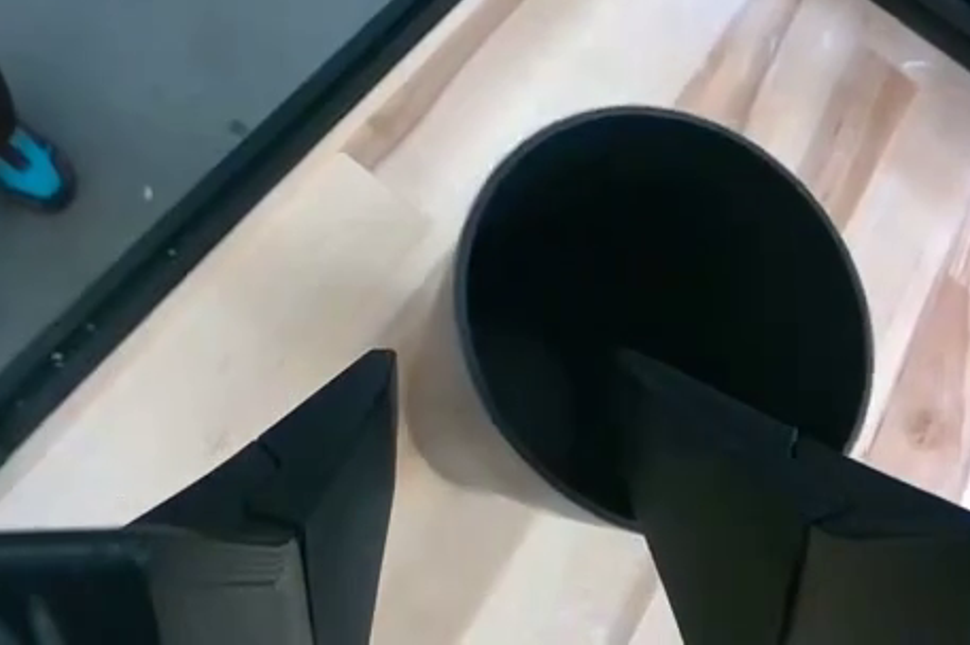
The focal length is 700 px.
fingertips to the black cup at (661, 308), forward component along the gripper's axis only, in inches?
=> 2.5 inches.
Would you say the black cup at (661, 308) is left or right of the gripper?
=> Should be right.
